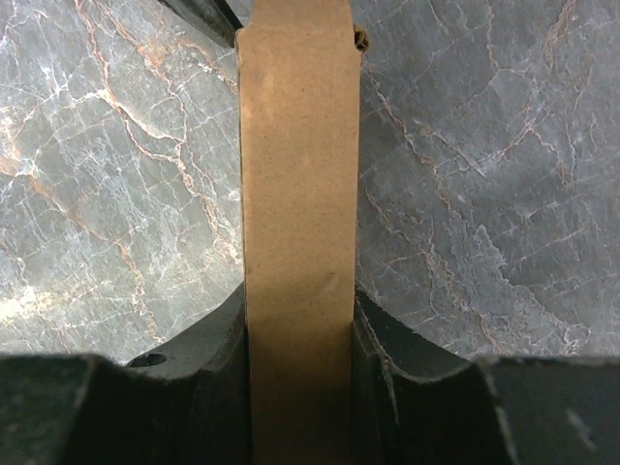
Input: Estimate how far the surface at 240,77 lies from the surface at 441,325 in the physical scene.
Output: 14.4cm.
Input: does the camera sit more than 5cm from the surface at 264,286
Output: Yep.
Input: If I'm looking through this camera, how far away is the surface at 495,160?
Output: 16.6cm.
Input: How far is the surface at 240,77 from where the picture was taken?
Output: 8.1cm.
